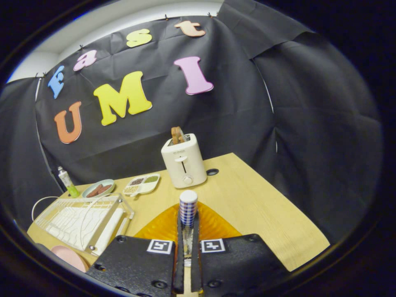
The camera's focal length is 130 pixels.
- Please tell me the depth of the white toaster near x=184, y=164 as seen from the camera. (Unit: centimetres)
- About 41.3 centimetres.
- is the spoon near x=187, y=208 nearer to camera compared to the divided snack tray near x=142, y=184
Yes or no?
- Yes.
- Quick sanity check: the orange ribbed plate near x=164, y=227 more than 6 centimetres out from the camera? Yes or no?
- Yes.
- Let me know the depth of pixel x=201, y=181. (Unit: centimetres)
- About 43.7 centimetres.
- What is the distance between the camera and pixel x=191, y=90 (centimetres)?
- About 68.9 centimetres.
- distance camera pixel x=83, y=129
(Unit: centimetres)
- About 62.8 centimetres.
